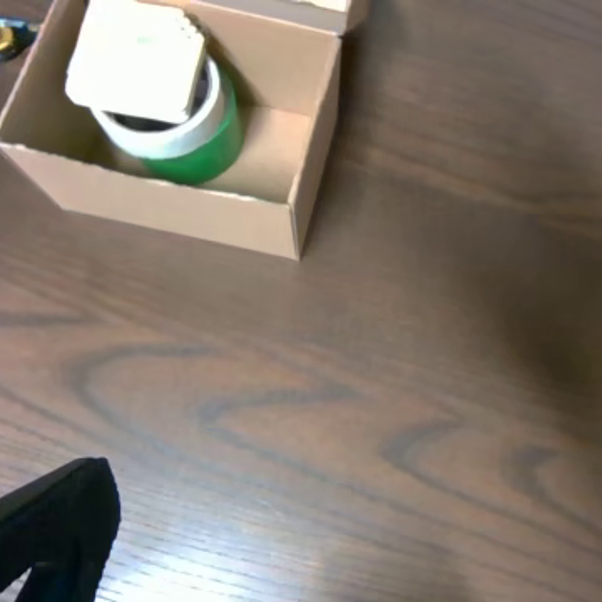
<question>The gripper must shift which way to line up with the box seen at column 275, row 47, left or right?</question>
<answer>left</answer>
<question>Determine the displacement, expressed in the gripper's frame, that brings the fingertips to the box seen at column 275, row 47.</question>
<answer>7.3 cm left, 7.4 cm up, 35.6 cm forward</answer>
